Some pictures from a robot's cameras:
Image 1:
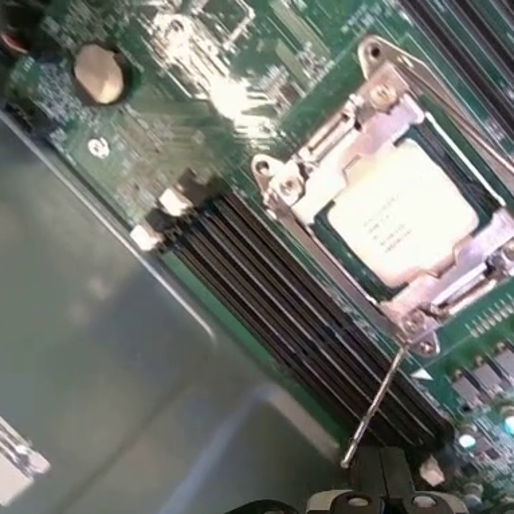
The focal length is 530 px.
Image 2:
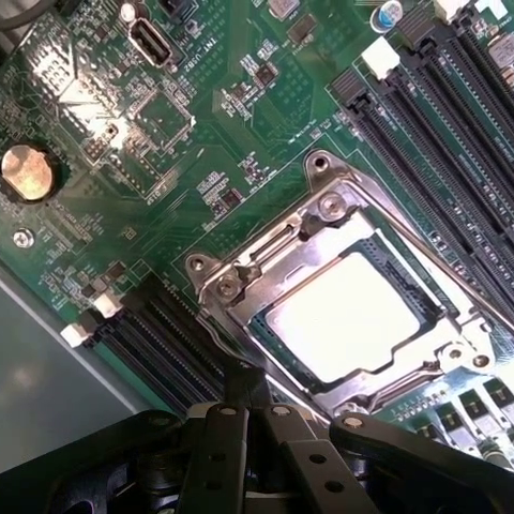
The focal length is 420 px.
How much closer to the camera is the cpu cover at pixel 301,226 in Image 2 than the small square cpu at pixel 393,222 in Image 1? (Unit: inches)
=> 1.8
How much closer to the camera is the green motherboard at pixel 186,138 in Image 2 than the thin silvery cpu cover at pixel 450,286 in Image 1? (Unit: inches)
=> 2.0
